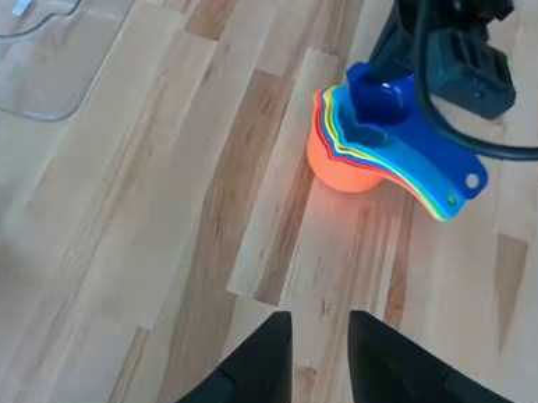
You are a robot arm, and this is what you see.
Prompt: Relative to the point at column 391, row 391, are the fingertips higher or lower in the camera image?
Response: higher

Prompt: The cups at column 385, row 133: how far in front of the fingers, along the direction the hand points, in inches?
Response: 10.6 inches

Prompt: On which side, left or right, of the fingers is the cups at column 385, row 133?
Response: right

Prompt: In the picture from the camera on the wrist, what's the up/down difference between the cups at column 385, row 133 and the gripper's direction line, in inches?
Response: 1.0 inches up

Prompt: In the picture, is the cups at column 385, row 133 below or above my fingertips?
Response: above

